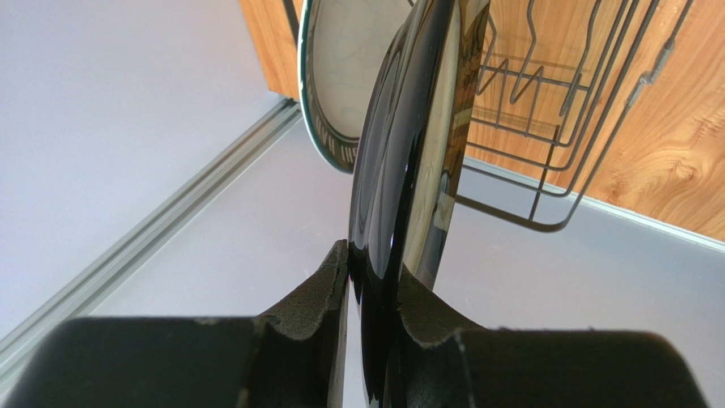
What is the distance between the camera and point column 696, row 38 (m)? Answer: Approximately 0.259 meters
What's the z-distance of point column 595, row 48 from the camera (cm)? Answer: Approximately 29.8 centimeters
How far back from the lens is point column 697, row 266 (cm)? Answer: Approximately 40.1 centimeters
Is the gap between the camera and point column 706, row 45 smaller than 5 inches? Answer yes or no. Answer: No
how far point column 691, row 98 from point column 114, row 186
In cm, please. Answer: Approximately 58.9 centimeters
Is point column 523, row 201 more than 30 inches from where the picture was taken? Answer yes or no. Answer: No
